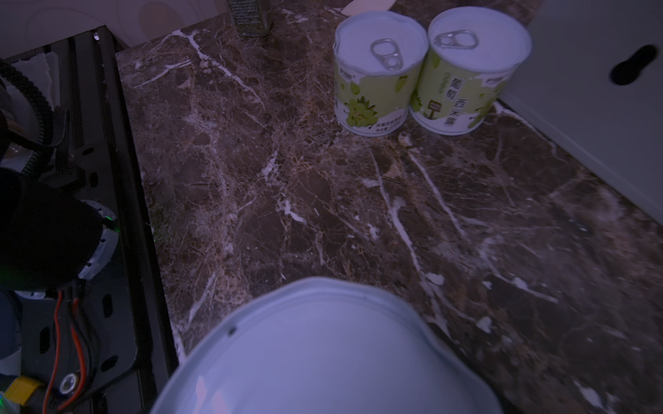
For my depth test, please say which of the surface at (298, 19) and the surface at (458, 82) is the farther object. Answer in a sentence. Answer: I'd go with the surface at (298, 19).
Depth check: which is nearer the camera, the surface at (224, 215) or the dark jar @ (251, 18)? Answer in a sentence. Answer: The nearer one is the surface at (224, 215).
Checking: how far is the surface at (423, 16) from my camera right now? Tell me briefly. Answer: Approximately 29.8 centimeters.
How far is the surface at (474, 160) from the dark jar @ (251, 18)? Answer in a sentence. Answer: My estimate is 28.7 centimeters.
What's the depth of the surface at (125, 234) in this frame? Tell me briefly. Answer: Somewhere near 18.6 centimeters.
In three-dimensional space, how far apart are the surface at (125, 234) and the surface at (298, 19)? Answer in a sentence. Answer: They're about 30.6 centimeters apart.
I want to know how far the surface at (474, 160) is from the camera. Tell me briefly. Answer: Estimated at 20.7 centimeters.
